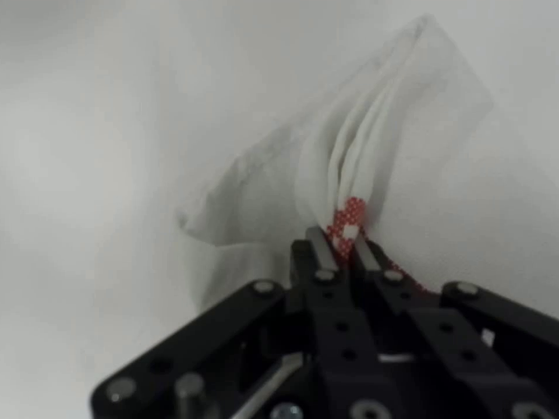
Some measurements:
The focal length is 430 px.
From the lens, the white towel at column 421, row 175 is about 18.1 cm away.
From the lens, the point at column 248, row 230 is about 19.0 cm away.
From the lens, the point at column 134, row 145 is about 18.2 cm away.
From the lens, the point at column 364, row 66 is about 17.8 cm away.
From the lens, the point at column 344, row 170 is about 17.3 cm away.
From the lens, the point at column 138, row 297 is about 19.9 cm away.
